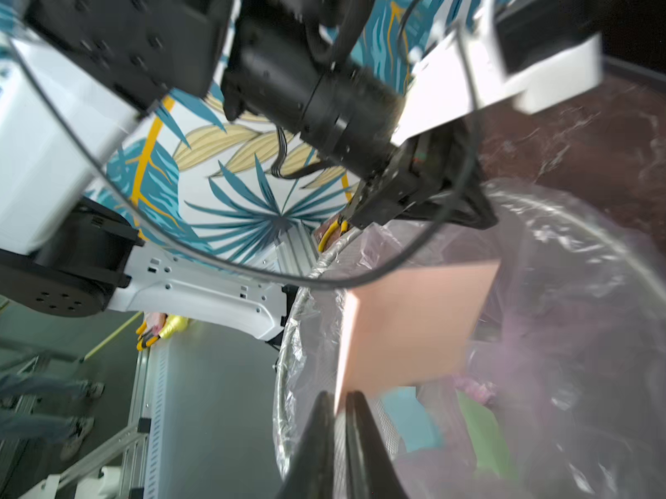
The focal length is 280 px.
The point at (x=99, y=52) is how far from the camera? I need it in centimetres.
Around 13.6 cm
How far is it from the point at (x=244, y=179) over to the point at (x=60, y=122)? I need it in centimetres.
Around 46.1 cm
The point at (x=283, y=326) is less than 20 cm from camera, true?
No
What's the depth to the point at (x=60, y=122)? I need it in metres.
Around 0.161 m
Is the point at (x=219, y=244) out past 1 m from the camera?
No
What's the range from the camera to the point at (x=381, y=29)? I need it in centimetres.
Around 51.1 cm
